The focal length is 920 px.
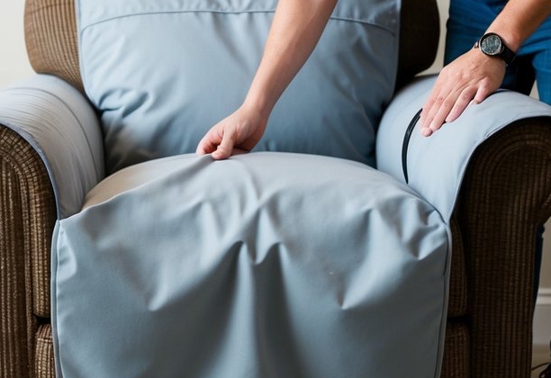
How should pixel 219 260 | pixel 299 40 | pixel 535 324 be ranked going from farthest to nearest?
pixel 535 324 → pixel 299 40 → pixel 219 260

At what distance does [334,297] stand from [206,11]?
0.81 metres

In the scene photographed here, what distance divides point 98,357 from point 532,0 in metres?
0.86

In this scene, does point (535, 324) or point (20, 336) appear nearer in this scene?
point (20, 336)

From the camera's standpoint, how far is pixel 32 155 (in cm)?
133

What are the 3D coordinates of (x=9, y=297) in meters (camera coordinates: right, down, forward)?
(-0.40, 0.16, 1.35)

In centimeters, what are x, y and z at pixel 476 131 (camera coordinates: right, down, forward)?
(29, -8, 138)

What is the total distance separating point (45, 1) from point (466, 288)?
1.12 metres

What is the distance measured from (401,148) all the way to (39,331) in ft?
2.31

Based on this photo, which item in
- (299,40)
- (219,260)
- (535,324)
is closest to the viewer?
(219,260)

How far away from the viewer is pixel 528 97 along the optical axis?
1486mm

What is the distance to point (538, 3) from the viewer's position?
1493mm

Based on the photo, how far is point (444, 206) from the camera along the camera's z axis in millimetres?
1391

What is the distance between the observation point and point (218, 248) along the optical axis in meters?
1.30

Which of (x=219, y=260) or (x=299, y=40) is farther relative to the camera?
(x=299, y=40)

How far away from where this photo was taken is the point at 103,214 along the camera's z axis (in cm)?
132

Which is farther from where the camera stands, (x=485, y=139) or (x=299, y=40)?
(x=299, y=40)

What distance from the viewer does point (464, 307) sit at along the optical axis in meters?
1.42

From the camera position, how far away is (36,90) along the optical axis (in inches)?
65.6

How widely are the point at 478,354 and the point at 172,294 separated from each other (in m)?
0.49

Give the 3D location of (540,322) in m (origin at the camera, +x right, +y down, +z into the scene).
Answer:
(0.68, 0.34, 2.43)

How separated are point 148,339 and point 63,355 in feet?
0.43

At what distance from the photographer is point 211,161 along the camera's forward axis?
1511 mm
